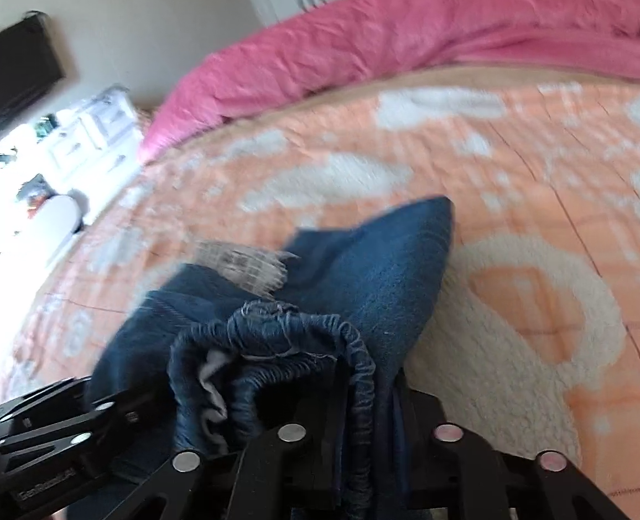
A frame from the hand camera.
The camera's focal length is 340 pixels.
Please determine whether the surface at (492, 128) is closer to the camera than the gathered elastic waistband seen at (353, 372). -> No
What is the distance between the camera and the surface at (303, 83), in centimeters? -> 62.4
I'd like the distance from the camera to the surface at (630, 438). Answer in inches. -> 3.0
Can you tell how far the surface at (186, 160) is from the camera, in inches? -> 23.9
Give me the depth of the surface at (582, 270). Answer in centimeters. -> 14.1
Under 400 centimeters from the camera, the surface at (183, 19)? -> Yes
